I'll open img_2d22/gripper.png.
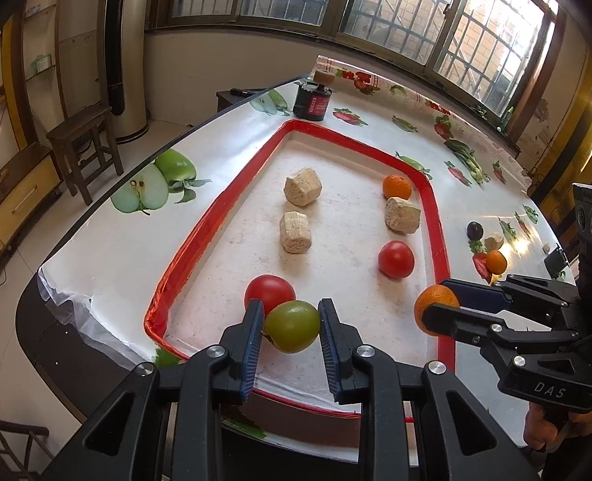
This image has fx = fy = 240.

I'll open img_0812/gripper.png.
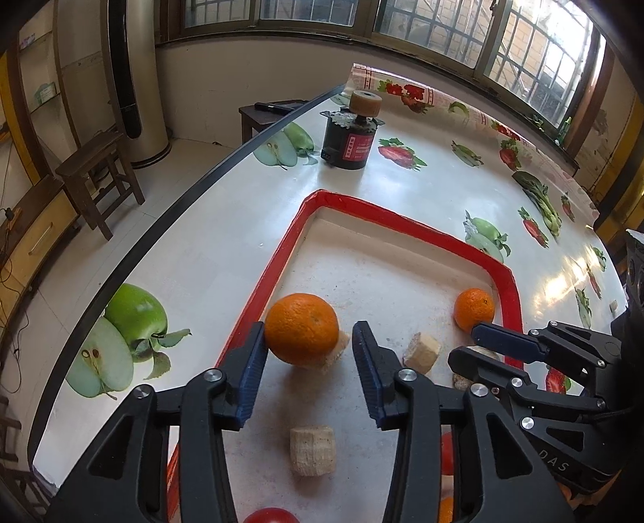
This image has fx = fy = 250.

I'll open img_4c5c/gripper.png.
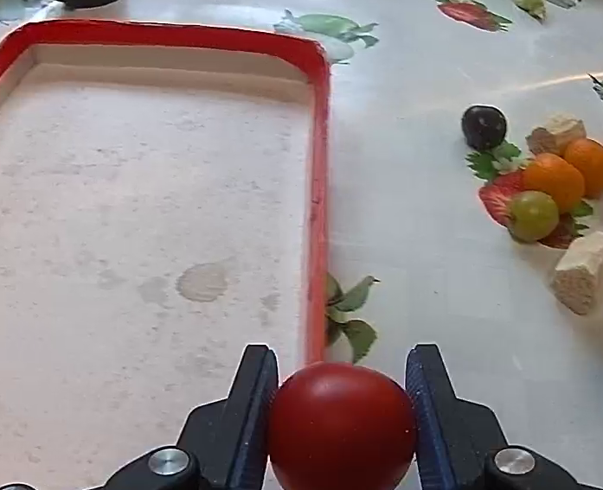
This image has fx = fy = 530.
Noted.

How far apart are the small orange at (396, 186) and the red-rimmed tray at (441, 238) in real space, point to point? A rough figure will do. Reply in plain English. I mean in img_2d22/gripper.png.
8 cm or so.

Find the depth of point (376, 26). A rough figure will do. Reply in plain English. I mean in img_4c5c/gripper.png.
It's 40 cm away.

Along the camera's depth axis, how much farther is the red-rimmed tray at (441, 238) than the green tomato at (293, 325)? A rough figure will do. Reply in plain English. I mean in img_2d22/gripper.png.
Around 12 cm, I think.

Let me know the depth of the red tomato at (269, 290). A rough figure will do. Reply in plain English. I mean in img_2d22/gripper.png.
Estimated at 14 cm.

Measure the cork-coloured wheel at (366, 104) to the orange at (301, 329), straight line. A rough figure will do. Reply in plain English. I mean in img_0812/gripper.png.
23 cm

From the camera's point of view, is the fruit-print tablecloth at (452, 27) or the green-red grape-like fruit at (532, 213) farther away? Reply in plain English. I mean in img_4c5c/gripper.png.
Farther: the fruit-print tablecloth

